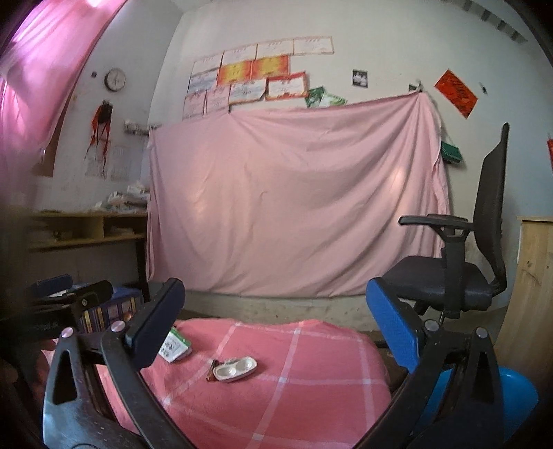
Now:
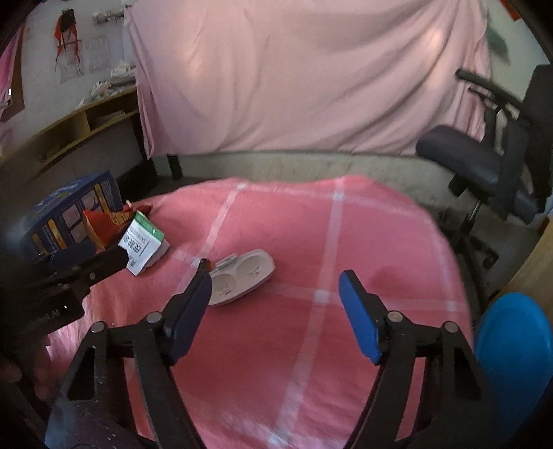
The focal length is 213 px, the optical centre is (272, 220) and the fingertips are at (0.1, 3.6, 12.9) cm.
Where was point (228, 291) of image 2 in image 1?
[228, 375]
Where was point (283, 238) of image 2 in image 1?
[263, 352]
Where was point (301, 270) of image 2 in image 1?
[272, 368]
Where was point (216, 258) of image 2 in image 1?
[223, 360]
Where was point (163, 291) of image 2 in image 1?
[188, 373]
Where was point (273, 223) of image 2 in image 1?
[257, 345]
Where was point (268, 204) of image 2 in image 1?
[254, 335]
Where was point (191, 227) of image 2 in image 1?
[206, 343]
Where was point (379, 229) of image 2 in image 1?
[321, 347]
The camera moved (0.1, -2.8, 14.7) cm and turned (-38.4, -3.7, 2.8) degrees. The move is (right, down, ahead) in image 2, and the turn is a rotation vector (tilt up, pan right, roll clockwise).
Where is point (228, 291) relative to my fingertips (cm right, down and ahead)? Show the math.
Match in image 1: (228, 375)
Lens distortion: too large to triangulate
Estimated depth ≈ 13.8 cm
Right of the camera ≈ -3.0 cm
Down from the camera ≈ 4.9 cm
From the fingertips = (right, down, depth) - fingertips = (-3.0, 4.9, 13.8) - (0.1, 3.6, 12.9) = (-3.1, 1.3, 0.9) cm
Would closing now pinch that exact spot? maybe
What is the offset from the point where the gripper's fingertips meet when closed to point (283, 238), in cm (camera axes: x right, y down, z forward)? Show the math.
Match in image 1: (263, 352)
Lens distortion: too large to triangulate
Estimated depth ≈ 17.7 cm
Right of the camera = (x - centre x) × depth / focal length = (283 - 272) × 17.7 / 213 = 0.9 cm
Down from the camera = (y - centre y) × depth / focal length = (238 - 220) × 17.7 / 213 = 1.5 cm
From the fingertips = (right, down, depth) - fingertips = (0.9, 1.5, 17.7) - (0.1, 3.6, 12.9) = (0.8, -2.1, 4.8) cm
Would closing now pinch that exact spot? no
